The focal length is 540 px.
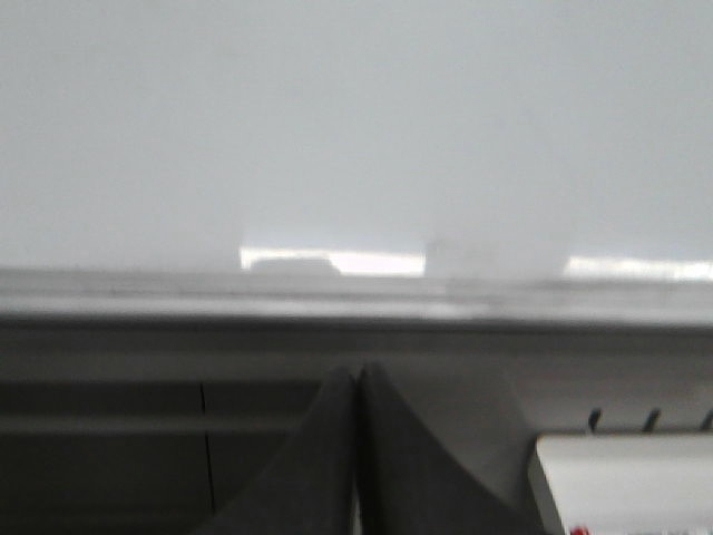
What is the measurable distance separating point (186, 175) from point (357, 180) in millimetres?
74

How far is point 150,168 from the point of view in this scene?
234mm

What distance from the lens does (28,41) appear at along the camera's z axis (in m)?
0.229

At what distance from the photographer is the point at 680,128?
0.257 m

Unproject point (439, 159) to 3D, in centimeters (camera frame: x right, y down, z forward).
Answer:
(3.5, -4.3, 24.6)

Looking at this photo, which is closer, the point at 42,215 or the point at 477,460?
the point at 42,215

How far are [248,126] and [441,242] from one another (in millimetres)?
99

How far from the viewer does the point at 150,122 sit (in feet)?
0.768

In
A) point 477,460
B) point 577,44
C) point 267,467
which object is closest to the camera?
point 267,467

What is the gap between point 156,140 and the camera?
0.234 m

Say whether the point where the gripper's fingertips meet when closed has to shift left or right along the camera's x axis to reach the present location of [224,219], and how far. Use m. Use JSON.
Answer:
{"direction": "left", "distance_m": 0.060}

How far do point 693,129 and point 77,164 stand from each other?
0.277 meters

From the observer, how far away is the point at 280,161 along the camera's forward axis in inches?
9.43

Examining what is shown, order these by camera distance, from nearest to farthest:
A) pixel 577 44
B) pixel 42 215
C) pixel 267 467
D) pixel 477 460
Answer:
pixel 267 467 → pixel 42 215 → pixel 577 44 → pixel 477 460

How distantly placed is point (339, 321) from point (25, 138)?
15.2 cm

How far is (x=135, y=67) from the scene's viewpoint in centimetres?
23.3

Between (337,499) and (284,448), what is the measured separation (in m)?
0.016

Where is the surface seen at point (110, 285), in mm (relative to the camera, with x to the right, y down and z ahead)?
(-103, 12, 227)

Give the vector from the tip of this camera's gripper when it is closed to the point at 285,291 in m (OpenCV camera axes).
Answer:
(-0.033, -0.016, 0.119)

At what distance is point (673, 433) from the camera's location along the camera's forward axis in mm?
374

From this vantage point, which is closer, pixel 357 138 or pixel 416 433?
pixel 416 433

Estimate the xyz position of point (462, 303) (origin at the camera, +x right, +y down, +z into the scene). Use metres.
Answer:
(0.046, 0.021, 0.244)

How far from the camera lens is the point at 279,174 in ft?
0.785

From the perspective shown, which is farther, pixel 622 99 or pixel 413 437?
pixel 622 99

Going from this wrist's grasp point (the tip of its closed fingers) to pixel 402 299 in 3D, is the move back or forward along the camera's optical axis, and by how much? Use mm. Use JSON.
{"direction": "forward", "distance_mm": 124}

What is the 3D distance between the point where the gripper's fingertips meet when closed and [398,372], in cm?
19.2

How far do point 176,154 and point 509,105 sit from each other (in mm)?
150
